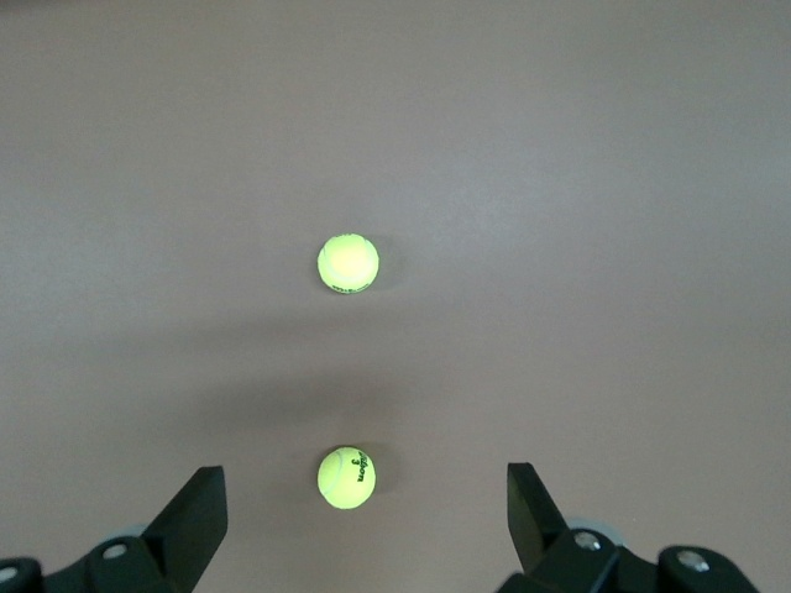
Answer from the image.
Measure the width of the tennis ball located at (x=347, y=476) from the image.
6.5 cm.
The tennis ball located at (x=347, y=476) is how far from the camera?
53.7 cm.
